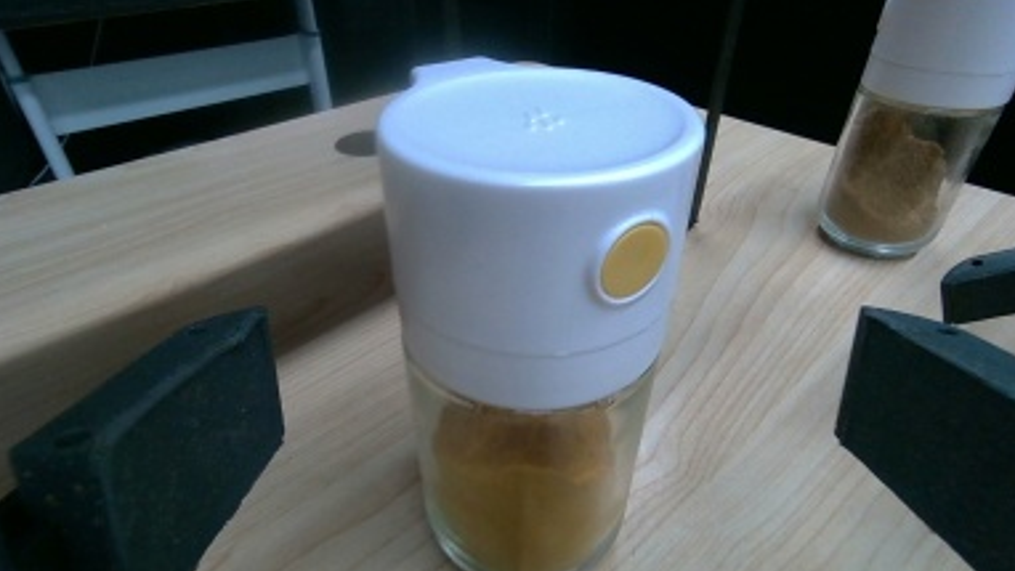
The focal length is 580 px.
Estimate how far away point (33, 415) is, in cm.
20.9
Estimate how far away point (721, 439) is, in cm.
20.5
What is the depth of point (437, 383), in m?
0.122
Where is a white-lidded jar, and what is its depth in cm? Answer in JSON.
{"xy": [540, 155], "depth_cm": 9.5}
